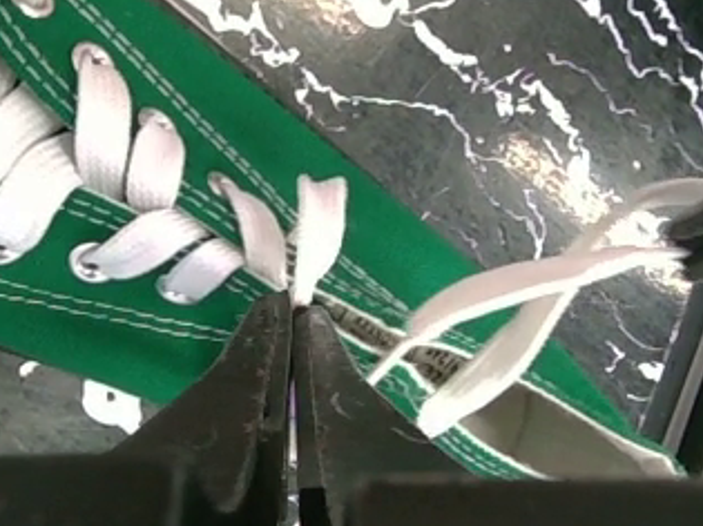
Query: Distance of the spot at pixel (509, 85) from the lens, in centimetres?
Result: 27.9 cm
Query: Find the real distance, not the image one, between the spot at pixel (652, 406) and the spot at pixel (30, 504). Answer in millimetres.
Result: 331 mm
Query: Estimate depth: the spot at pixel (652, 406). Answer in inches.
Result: 13.3 in
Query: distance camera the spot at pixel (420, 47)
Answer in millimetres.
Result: 258 mm
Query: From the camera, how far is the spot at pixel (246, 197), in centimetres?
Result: 16.5 cm
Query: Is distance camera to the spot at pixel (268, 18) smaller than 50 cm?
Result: yes
